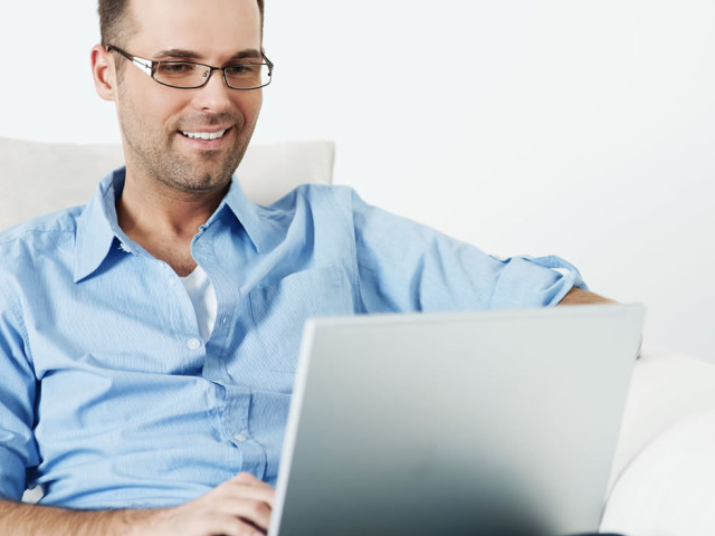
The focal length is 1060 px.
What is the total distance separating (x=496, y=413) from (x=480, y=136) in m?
2.01

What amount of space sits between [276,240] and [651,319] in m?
1.68

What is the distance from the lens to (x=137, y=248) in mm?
1506

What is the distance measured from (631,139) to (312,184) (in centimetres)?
140

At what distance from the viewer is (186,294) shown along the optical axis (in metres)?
1.48

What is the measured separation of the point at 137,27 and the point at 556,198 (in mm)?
1565

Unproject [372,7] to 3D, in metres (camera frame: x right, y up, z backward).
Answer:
(0.04, 0.69, -2.77)

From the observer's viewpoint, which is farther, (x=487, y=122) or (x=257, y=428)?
(x=487, y=122)

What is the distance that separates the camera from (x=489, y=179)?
9.43ft

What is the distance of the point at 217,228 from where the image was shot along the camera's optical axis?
5.17ft

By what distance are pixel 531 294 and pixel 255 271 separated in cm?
40

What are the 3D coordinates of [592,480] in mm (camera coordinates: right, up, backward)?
(232, -210, -1035)

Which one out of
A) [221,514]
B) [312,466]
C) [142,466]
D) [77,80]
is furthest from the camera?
[77,80]

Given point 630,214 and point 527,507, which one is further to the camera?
point 630,214

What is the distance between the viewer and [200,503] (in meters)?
1.09

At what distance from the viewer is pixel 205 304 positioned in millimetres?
1522

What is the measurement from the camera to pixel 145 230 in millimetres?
1628

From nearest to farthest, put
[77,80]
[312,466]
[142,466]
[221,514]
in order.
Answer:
[312,466] → [221,514] → [142,466] → [77,80]

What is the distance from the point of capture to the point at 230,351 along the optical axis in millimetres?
1489

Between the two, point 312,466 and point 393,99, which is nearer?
point 312,466

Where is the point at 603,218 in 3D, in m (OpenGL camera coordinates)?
(0.68, 0.14, -2.87)

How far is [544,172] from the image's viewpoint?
2.86m

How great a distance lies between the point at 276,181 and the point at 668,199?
136 cm
